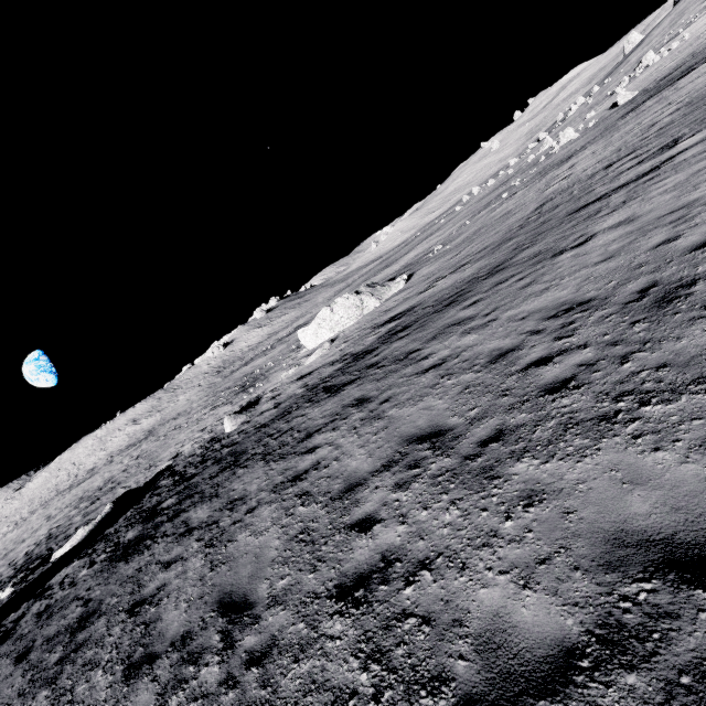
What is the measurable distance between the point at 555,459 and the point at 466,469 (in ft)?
4.01

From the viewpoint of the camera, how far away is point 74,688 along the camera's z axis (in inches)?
235

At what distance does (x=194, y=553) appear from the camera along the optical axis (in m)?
7.99

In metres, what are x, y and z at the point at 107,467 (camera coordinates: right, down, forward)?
(-33.44, 15.56, 48.09)

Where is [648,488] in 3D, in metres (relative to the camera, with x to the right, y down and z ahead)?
(2.72, 1.24, 3.25)

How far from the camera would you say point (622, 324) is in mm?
5777

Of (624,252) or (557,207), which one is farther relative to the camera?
(557,207)

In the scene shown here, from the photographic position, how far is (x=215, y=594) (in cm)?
605

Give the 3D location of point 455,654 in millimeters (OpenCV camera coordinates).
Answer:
(882, 2609, 3053)

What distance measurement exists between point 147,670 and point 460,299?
42.6 feet

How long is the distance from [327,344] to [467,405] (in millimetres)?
17458

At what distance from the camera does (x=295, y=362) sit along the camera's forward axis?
27000 millimetres

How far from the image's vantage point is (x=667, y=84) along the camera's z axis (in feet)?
91.6

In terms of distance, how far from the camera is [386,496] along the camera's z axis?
18.5ft

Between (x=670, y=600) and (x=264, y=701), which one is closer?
(x=670, y=600)

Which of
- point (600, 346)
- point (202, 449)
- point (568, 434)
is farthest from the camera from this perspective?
point (202, 449)

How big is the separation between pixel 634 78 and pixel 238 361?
72.8 m

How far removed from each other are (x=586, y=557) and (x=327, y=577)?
3.23 m

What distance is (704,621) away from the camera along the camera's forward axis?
2.30m

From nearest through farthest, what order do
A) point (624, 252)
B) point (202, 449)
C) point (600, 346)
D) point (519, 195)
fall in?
point (600, 346)
point (624, 252)
point (202, 449)
point (519, 195)

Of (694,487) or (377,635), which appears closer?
(694,487)

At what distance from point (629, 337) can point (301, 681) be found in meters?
6.24

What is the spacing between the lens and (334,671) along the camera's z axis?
356 centimetres
